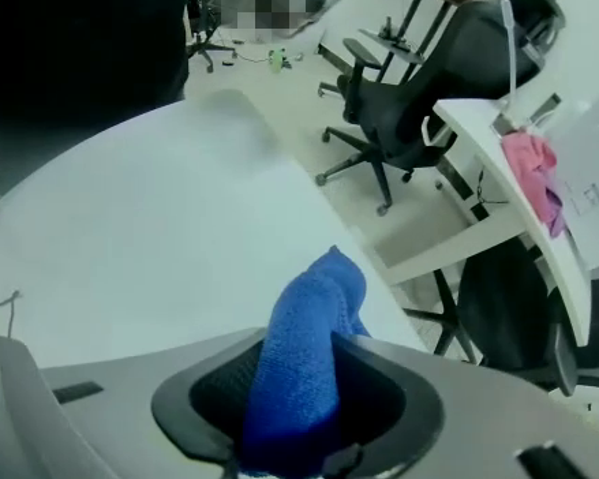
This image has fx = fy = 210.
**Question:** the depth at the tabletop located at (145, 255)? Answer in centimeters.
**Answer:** 13.5 cm

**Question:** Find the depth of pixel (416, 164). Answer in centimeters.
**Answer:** 76.3 cm

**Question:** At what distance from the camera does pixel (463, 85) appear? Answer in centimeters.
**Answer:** 42.7 cm

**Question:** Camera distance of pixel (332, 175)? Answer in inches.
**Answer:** 44.8 in

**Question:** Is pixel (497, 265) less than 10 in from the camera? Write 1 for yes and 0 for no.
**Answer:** 0

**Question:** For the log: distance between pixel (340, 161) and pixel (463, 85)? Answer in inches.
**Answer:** 31.1 in

